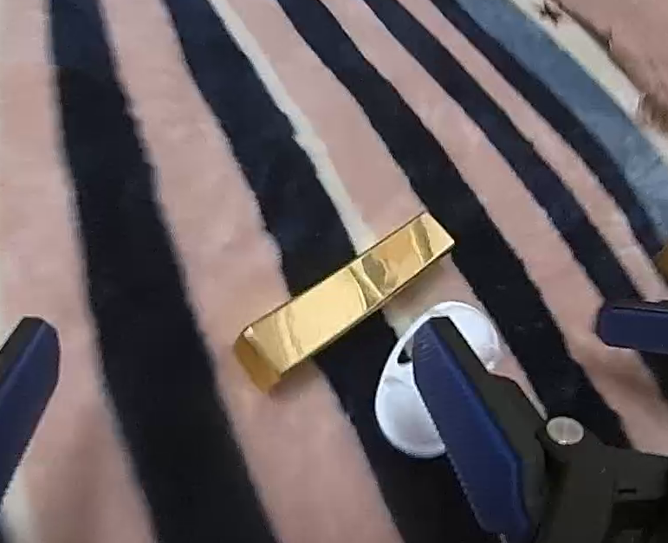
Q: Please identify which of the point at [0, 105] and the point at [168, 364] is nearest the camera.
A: point at [168, 364]
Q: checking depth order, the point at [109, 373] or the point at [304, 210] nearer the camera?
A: point at [109, 373]
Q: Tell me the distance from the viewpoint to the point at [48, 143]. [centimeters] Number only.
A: 18.7
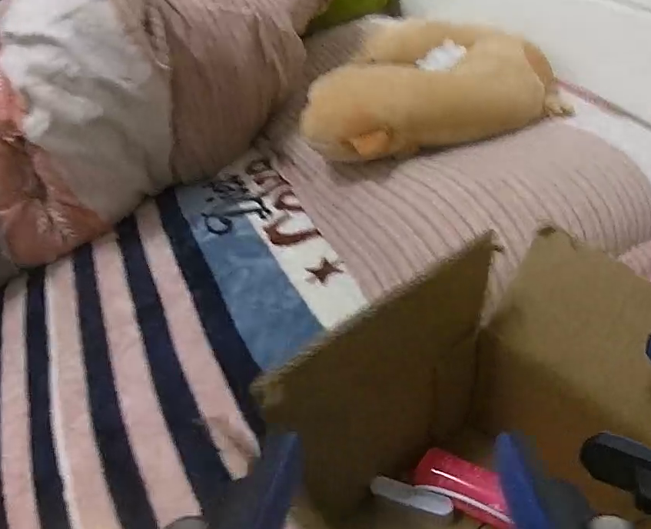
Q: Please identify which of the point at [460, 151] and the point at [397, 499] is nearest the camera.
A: point at [397, 499]
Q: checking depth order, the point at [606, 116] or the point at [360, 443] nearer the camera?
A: point at [360, 443]
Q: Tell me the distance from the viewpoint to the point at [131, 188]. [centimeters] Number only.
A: 55.8
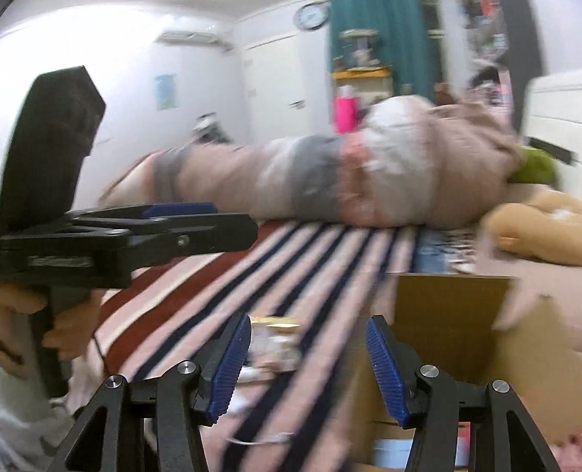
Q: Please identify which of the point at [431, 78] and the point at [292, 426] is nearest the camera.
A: point at [292, 426]
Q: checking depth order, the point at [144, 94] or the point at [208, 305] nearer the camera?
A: point at [208, 305]
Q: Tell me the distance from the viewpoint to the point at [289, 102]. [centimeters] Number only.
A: 310.7
